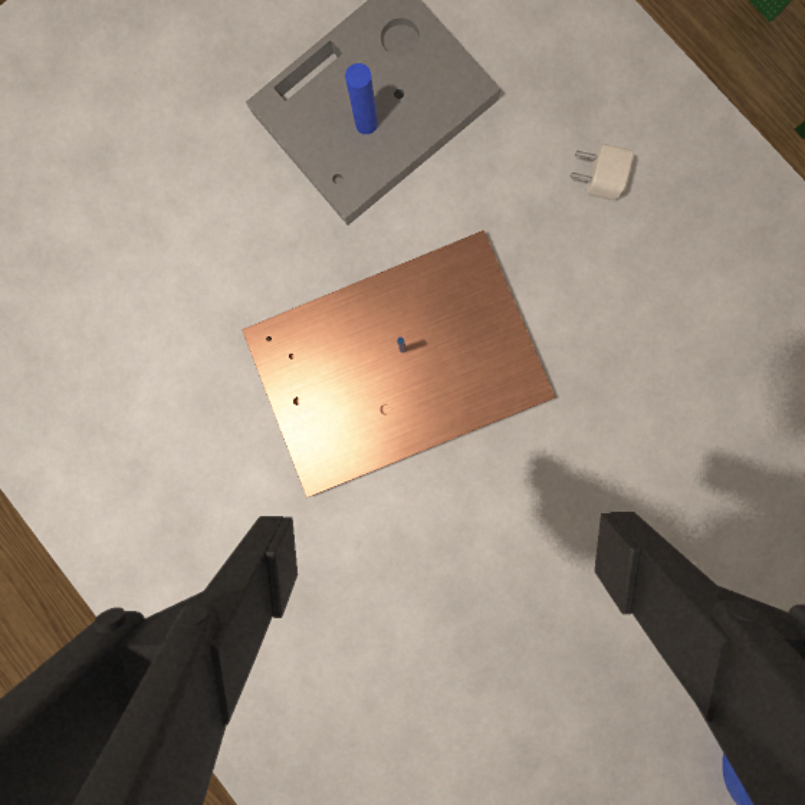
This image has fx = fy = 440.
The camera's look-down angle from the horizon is 87 degrees.
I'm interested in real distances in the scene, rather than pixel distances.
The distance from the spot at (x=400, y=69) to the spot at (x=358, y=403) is 28.5 cm.
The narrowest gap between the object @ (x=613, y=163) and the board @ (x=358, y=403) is 8.4 cm.
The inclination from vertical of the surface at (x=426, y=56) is 90 degrees.
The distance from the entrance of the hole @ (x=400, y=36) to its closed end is 0.6 cm.
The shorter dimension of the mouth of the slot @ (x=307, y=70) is 1.6 cm.
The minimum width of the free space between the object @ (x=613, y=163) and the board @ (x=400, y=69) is 8.2 cm.
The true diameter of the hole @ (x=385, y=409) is 0.9 cm.
